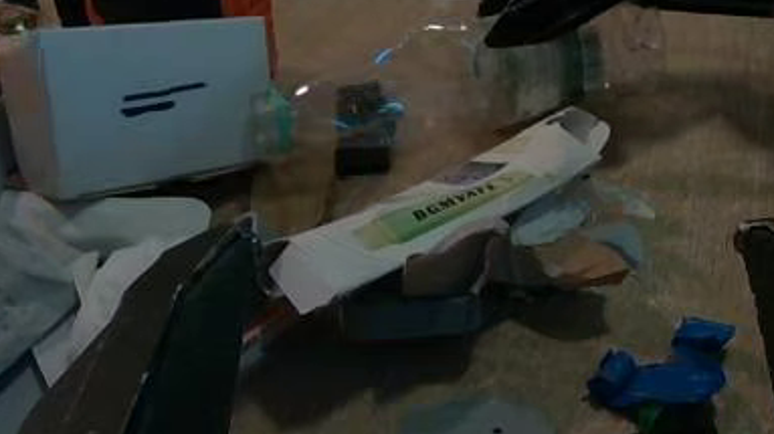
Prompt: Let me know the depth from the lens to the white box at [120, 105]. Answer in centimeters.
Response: I'd say 33.8 cm.

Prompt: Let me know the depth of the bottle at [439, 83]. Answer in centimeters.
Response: I'd say 41.2 cm.

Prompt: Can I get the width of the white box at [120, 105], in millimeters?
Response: That'd be about 66 mm.

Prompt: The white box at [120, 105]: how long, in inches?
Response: Estimated 4.1 in.

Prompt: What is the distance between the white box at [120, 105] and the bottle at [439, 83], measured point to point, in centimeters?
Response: Estimated: 15.1 cm.

